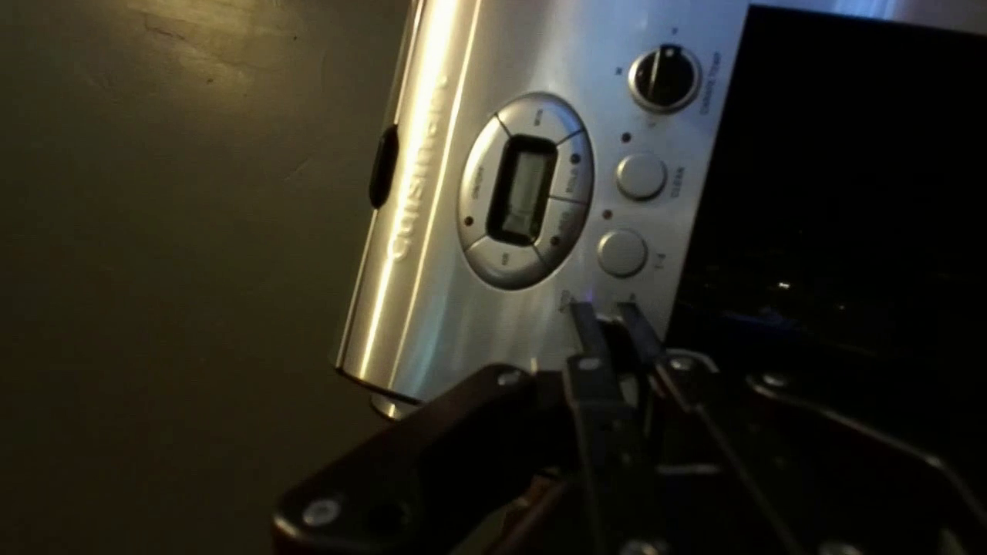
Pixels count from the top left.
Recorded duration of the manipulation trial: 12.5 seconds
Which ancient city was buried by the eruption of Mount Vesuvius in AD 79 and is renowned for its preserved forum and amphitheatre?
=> Pompeii
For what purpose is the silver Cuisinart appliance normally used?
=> It is normally used to brew coffee.
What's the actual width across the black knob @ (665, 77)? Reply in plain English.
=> I'd say 2.0 cm.
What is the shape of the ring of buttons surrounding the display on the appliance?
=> The ring of buttons is oval.
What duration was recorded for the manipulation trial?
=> 12.5 seconds
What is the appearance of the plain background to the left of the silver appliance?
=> Dim, plain and olive-brown
